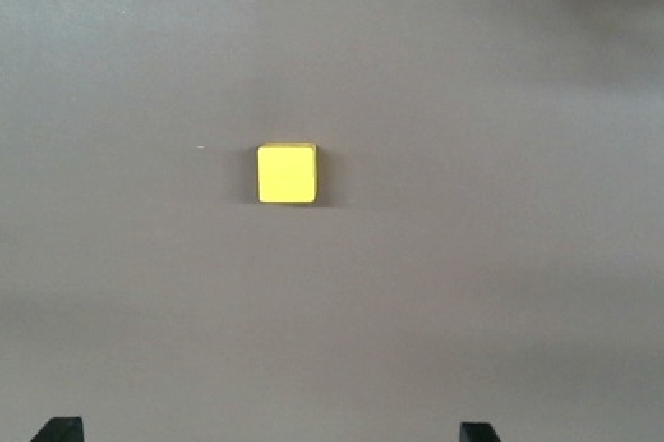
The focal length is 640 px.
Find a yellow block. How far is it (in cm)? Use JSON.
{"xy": [285, 163], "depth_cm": 56.5}
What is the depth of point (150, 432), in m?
0.67
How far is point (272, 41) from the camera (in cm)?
59.3
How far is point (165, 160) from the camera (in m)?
0.62
